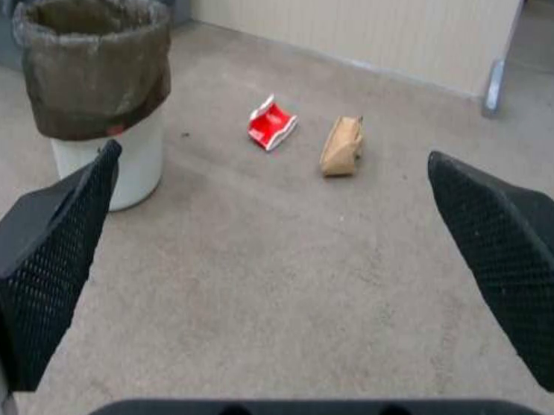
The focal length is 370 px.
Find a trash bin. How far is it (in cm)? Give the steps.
Pixel: (96, 47)
Opposite edges: (31, 102), (164, 100)
Size in the image = √((164 - 31)² + (102 - 100)²) = 133 px
Physical size ≈ 21.5 cm
Depth = focal length · physical size / size in the image = 370 · 21.5 / 133 = 59.8 cm
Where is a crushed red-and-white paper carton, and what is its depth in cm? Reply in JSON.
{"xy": [270, 123], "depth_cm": 96.4}
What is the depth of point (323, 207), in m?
0.76
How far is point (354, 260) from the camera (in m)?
0.66
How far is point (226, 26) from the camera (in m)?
1.63
